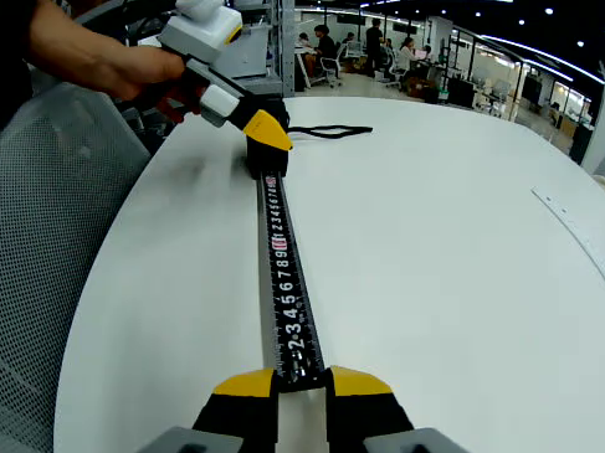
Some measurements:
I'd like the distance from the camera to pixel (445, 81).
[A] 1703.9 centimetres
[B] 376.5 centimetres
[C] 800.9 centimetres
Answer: B
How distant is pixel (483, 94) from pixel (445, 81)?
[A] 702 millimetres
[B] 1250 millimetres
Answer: B
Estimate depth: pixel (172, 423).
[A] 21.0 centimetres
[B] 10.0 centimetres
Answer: B
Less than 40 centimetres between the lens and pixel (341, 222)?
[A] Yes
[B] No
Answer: A
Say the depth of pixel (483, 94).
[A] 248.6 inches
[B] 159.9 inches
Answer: B
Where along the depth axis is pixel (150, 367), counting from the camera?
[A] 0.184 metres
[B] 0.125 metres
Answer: B
